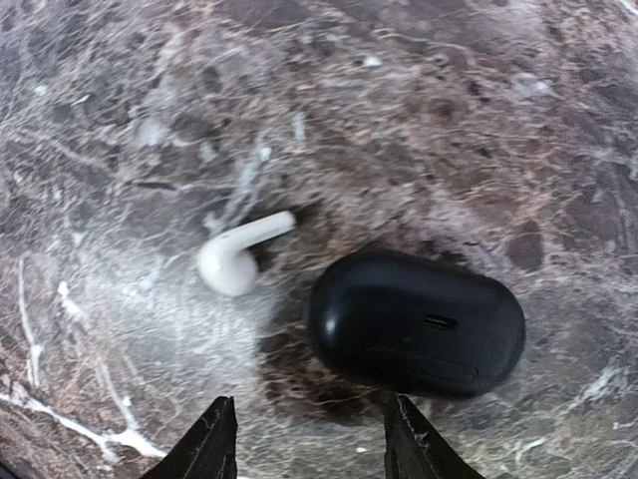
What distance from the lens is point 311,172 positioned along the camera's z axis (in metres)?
0.103

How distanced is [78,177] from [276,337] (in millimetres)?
98

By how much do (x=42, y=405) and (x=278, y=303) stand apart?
0.499ft

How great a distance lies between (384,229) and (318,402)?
0.212 ft

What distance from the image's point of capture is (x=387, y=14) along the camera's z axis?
93mm

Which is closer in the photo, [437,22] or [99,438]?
[437,22]

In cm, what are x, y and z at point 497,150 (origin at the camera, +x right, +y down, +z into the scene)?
(6.0, -2.9, 9.6)

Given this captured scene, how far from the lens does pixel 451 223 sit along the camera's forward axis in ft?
0.329

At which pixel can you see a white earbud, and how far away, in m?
(237, 254), 0.098 m

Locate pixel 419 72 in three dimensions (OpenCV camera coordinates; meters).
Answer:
(0.035, -0.053, 0.095)

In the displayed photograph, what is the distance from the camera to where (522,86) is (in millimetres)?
92

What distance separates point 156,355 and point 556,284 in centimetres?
15.0

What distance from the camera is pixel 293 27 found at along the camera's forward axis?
3.82 inches

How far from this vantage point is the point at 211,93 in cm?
10.2

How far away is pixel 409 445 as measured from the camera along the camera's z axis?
0.071 meters

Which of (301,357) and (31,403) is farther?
(31,403)

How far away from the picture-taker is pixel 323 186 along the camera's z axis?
0.103 m

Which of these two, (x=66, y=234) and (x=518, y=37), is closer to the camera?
(x=518, y=37)

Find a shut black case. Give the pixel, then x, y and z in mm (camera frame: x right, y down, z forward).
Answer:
(416, 321), at (28, 21, 84)
